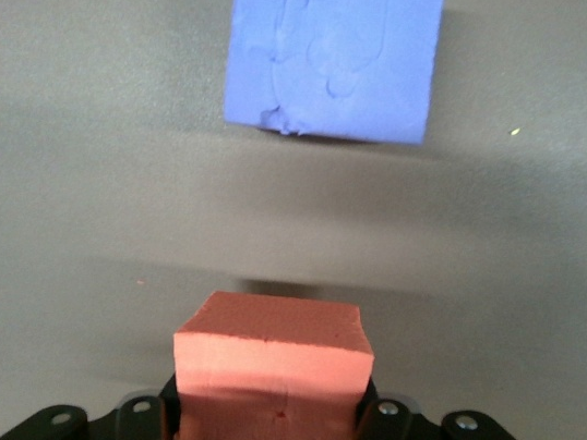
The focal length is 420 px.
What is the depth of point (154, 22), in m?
0.179
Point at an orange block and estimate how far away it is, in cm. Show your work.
Position in the image: (273, 369)
Opposite edges: (178, 387), (366, 387)
Apparent span = 366 − 178 = 188 px
Real span ≈ 5.5 cm
Distance = focal length × real span ÷ apparent span = 420 × 5.5 ÷ 188 = 12.3 cm
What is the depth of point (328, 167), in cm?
18.9
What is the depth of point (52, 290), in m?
0.207
